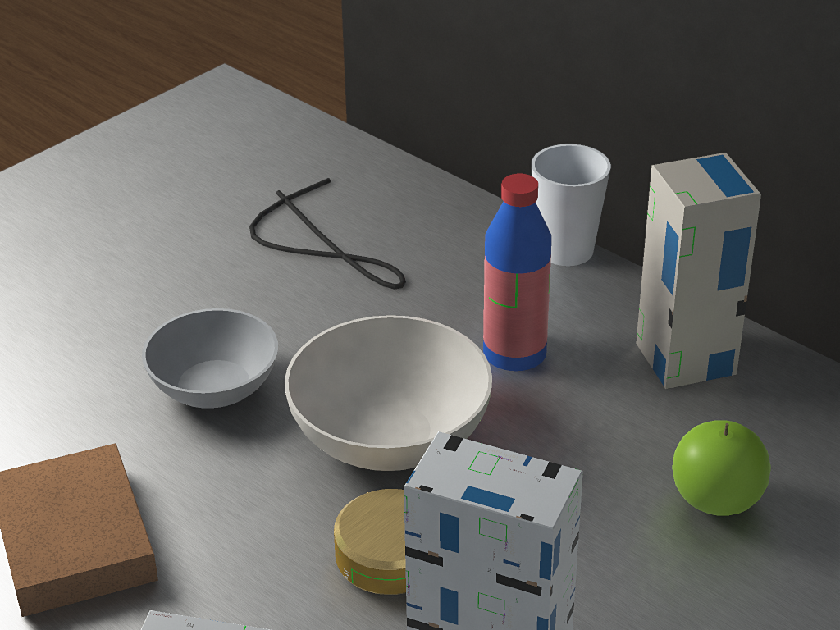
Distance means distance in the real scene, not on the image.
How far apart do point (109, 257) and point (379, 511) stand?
46.7 centimetres

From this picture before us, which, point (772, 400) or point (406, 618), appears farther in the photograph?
point (772, 400)

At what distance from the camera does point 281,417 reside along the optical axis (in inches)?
54.92

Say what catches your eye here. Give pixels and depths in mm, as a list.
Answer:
- bottle (517,279): 1381 mm
- bowl (387,389): 1412 mm

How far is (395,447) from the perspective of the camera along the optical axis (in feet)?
4.186

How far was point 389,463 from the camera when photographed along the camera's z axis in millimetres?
1291

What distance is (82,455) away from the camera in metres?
1.317

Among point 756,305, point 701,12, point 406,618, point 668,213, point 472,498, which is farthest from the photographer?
point 756,305

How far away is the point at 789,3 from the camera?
1.553 metres

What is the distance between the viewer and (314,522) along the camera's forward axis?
1.296 meters

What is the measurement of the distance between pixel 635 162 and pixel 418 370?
1.604 ft

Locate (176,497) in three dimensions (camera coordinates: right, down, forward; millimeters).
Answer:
(-193, 145, 1320)

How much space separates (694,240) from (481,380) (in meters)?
0.206

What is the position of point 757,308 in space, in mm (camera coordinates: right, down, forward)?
(358, -7, 1761)

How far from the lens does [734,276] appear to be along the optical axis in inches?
53.70

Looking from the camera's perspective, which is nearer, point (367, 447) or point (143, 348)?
point (367, 447)

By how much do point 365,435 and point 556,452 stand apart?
6.21 inches

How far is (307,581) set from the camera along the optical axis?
1.246 metres
